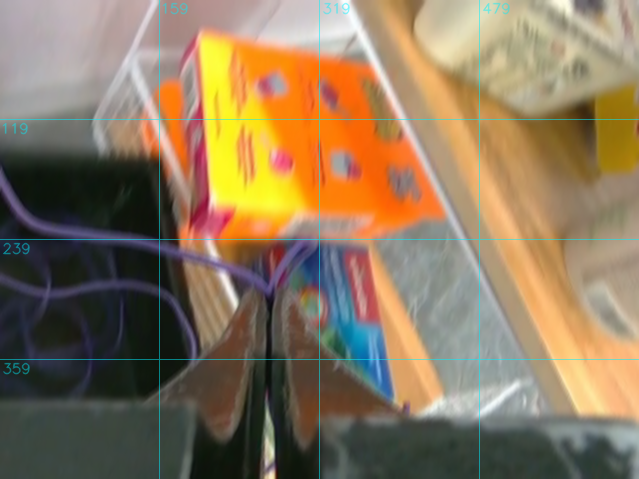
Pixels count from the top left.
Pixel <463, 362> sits 0.534 m from the camera.
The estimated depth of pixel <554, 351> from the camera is 0.191 m.
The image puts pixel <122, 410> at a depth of 0.040 m.
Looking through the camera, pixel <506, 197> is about 0.206 m away.
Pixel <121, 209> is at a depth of 0.354 m.
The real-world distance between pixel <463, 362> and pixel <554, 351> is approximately 0.356 m.
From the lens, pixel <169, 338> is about 0.318 m away.
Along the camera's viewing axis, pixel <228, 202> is 0.282 m out.
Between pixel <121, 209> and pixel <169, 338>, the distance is 0.092 m.
